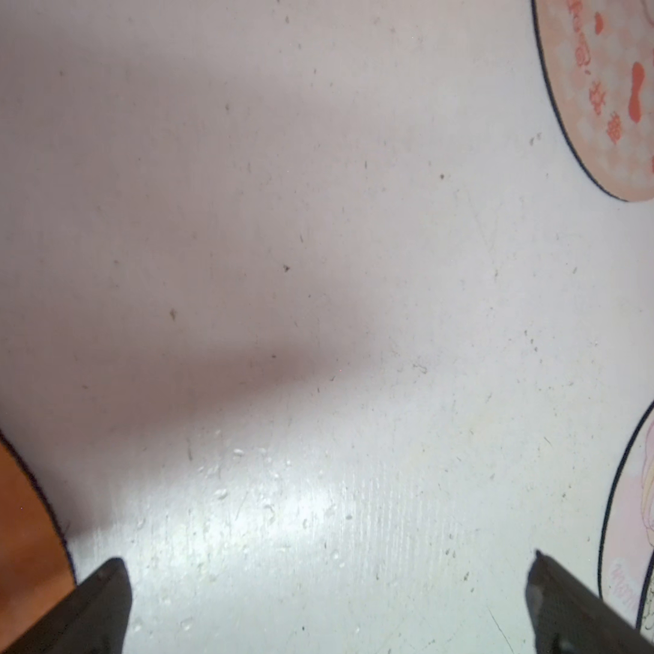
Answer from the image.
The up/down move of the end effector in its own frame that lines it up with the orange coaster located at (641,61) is 120 millimetres up.
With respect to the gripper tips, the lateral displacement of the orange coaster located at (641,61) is 158 millimetres right.
